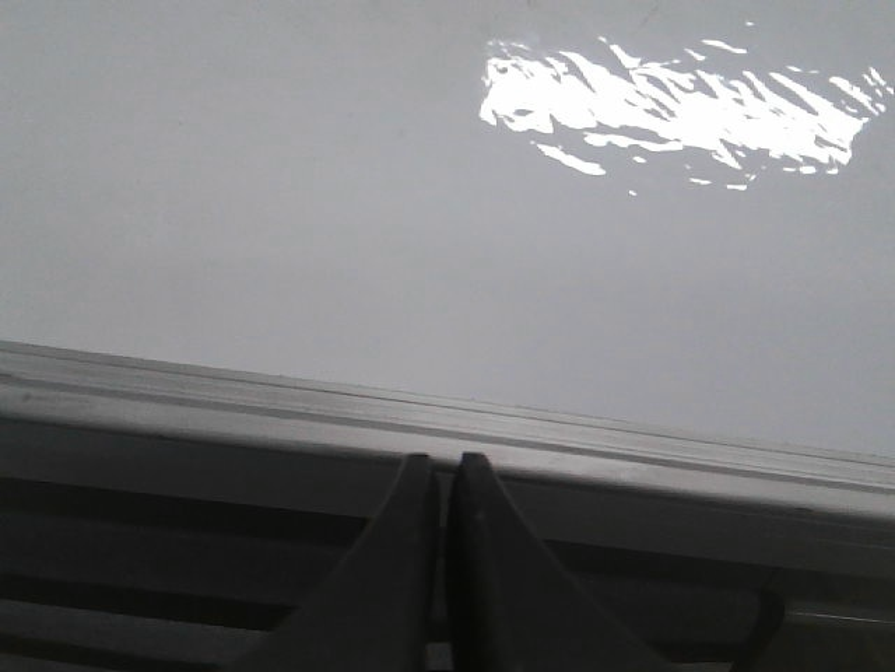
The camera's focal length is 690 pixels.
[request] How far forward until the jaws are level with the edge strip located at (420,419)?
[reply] 76 millimetres
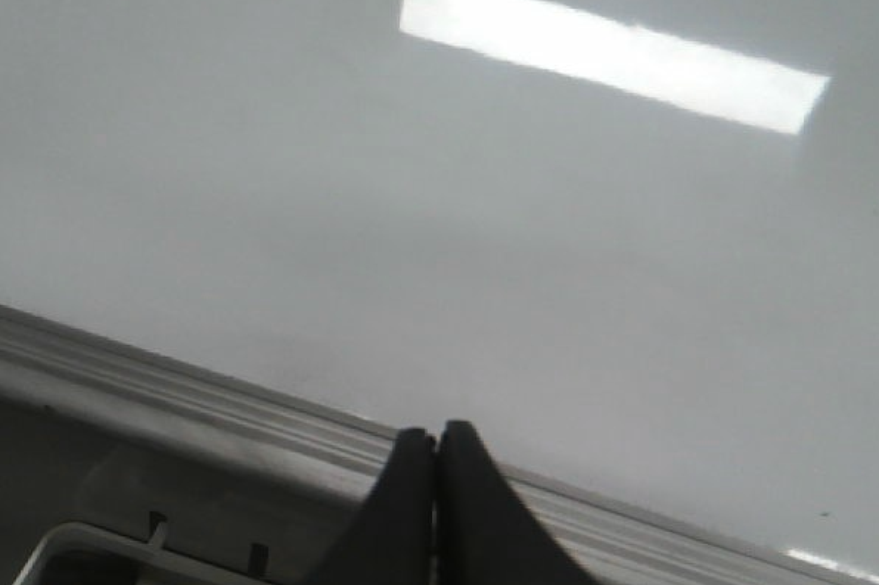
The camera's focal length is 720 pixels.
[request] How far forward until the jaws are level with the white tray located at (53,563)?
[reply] 125 millimetres
